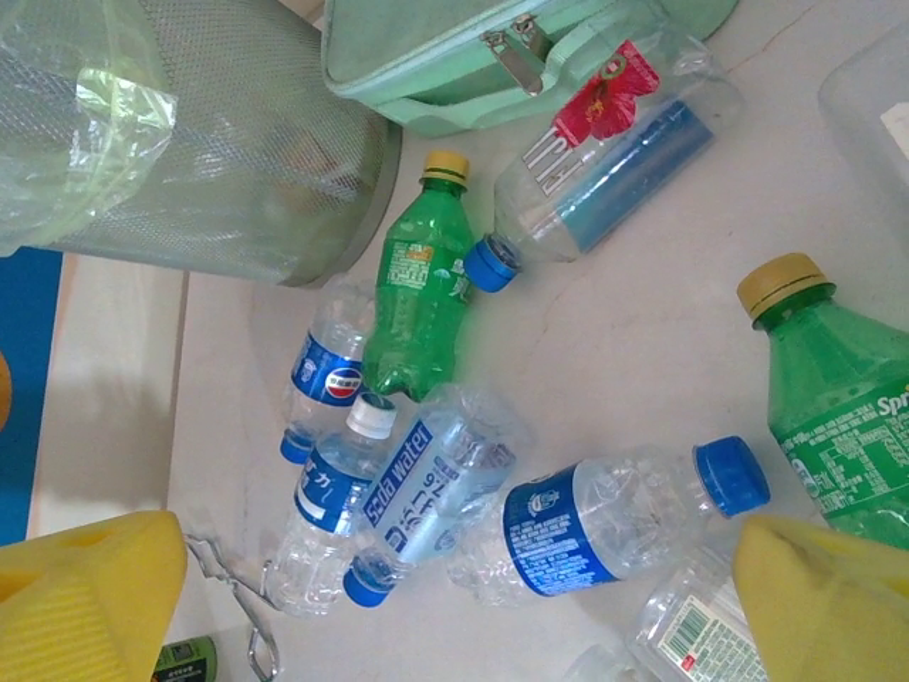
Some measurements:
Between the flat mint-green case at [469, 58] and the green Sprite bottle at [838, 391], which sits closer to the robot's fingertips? The green Sprite bottle
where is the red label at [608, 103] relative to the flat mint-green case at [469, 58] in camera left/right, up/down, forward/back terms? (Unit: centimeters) Right by 6 centimeters / down by 4 centimeters / back by 4 centimeters
